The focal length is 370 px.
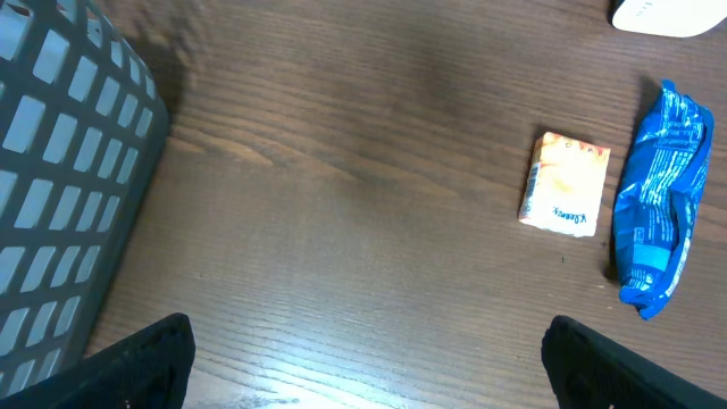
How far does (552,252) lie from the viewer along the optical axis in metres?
0.31

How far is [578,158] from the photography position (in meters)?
0.30

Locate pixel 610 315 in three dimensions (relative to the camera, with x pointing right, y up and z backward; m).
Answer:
(0.204, -0.092, -0.306)

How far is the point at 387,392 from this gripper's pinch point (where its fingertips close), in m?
0.23

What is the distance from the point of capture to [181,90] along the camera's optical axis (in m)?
0.33

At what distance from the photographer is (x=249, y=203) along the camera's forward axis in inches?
12.58

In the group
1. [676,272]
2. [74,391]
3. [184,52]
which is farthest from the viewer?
[184,52]

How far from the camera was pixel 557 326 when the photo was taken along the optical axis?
0.09 meters

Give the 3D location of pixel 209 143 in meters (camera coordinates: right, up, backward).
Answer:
(-0.140, 0.055, -0.327)

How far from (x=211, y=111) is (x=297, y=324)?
0.663 ft

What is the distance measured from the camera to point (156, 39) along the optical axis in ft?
1.12

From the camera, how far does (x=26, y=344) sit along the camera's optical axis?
0.22m

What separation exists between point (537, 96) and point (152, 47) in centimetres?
35.9

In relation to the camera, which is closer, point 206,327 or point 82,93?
point 82,93

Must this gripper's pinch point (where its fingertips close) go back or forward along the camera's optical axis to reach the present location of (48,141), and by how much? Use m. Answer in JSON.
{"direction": "forward", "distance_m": 0.094}

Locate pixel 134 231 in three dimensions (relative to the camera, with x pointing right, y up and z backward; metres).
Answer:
(-0.201, -0.022, -0.316)

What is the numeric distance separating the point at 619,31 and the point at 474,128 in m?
0.17

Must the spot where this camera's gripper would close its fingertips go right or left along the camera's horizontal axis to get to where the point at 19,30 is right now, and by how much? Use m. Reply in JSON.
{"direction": "left", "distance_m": 0.150}

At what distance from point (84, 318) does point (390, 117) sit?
0.962 feet

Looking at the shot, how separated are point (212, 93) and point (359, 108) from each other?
0.440 ft

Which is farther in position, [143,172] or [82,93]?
[143,172]

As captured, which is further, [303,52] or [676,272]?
[303,52]

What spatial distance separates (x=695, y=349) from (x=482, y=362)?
17.8 cm

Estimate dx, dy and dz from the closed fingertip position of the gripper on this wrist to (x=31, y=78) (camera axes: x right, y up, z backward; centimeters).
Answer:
(-15.5, 9.3, -7.5)

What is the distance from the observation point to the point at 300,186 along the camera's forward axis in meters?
0.32

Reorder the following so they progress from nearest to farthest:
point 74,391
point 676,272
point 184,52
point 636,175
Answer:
1. point 74,391
2. point 676,272
3. point 636,175
4. point 184,52

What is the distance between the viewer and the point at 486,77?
337 millimetres
